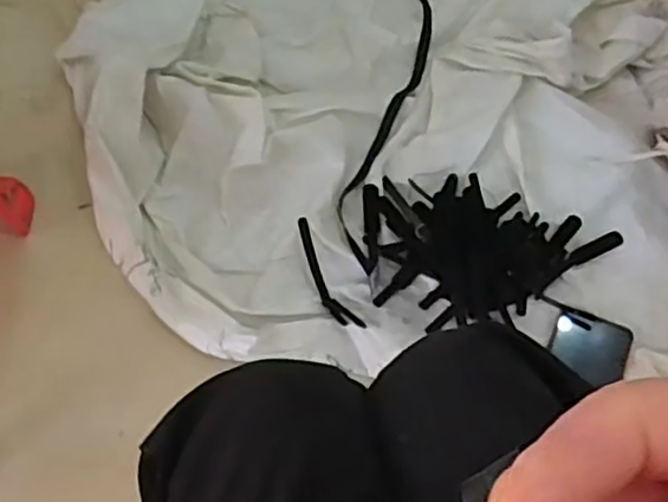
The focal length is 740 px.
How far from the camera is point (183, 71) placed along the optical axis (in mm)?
885

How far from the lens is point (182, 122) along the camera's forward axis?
879mm

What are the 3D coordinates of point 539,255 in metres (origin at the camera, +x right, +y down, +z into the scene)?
(0.222, 0.004, 0.794)

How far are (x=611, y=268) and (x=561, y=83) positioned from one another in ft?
0.815

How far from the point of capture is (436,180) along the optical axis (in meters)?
0.846

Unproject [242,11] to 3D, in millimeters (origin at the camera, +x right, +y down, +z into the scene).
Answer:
(-124, -326, 1015)

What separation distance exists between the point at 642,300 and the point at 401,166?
0.303 metres

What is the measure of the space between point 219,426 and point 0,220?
0.575 m

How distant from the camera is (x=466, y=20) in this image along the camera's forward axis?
990 millimetres

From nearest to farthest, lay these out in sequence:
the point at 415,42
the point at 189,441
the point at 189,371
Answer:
the point at 189,441 < the point at 189,371 < the point at 415,42

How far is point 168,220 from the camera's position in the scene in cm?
85.6

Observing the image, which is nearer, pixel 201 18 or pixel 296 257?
pixel 296 257

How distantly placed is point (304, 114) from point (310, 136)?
36 millimetres

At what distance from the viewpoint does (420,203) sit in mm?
832

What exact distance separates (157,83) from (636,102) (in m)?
0.593

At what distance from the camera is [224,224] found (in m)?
0.845

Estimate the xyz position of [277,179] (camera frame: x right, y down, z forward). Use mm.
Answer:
(-65, -82, 854)

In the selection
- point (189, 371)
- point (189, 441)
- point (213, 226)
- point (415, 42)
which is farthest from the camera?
point (415, 42)

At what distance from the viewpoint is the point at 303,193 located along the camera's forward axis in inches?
33.27

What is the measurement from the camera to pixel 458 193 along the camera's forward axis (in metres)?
0.830

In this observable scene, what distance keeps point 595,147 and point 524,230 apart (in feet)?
0.485

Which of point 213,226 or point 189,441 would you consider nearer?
point 189,441

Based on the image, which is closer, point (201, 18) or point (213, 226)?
point (213, 226)
